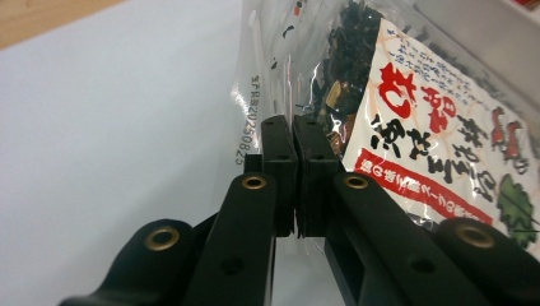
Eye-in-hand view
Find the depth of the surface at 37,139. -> Approx. 148 mm.
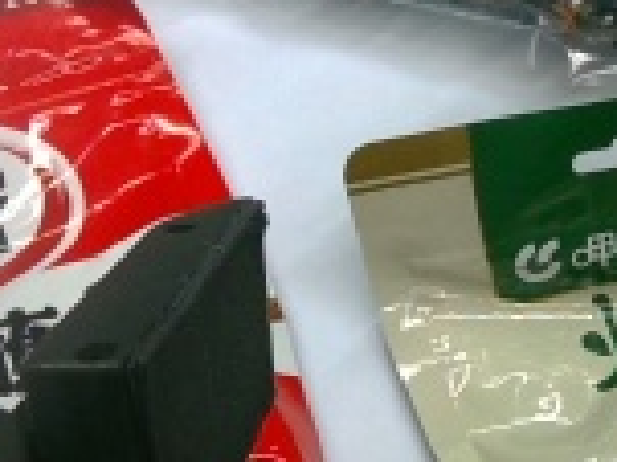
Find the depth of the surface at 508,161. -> Approx. 205 mm.
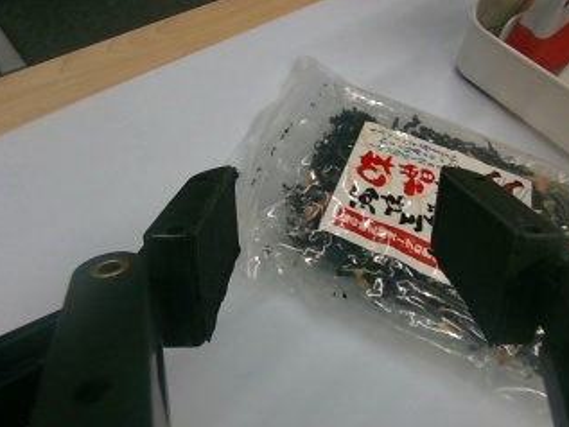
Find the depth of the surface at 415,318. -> Approx. 202 mm.
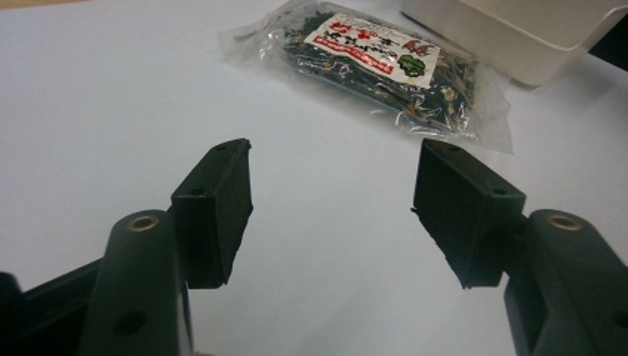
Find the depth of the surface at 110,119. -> Approx. 224 mm.
